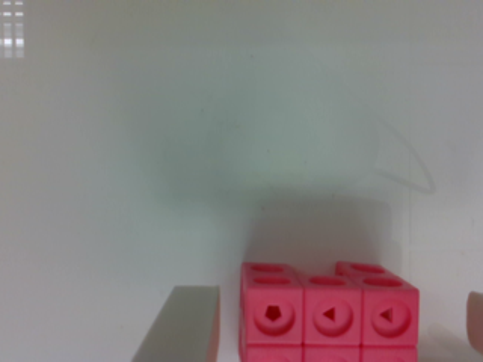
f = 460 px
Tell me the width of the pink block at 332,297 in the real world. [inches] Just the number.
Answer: 0.7
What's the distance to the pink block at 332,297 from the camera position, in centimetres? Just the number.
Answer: 15.7
